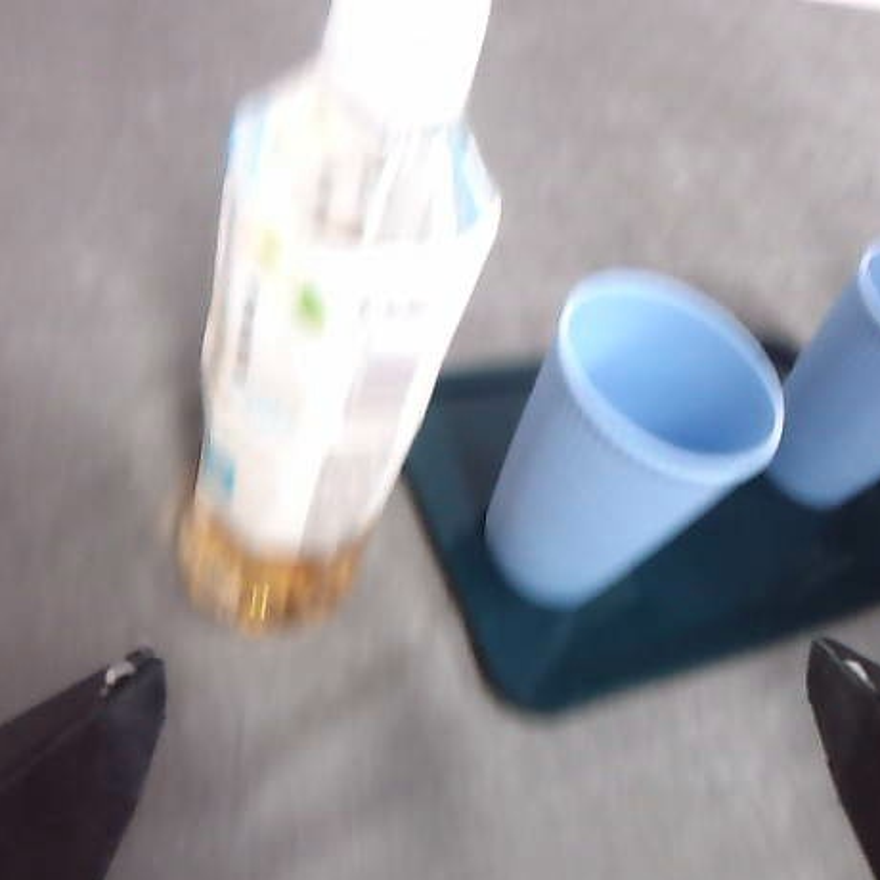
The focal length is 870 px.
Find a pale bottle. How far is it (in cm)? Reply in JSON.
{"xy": [343, 326], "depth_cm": 20.0}
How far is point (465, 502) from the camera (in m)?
0.380
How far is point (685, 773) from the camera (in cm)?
34.1
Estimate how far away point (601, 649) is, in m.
0.357
